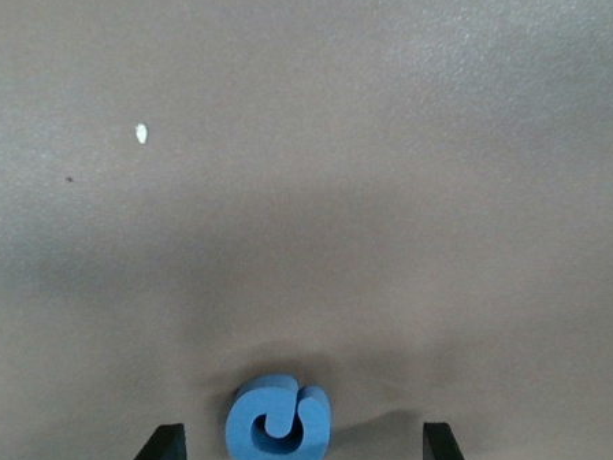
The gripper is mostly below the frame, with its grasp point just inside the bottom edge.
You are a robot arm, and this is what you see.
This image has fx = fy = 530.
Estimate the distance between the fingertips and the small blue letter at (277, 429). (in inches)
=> approx 0.4 in
